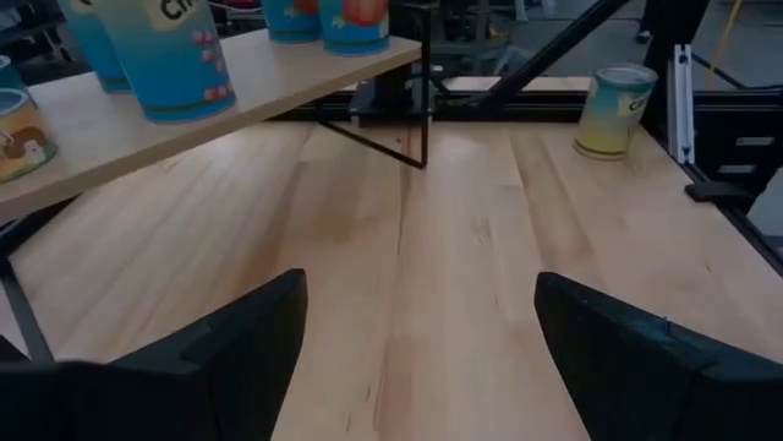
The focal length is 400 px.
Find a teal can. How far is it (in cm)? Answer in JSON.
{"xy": [162, 31], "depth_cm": 24.8}
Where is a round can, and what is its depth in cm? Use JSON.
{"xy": [624, 81], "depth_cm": 44.0}
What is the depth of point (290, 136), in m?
0.572
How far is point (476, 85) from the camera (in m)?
0.678
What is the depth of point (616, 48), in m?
2.937
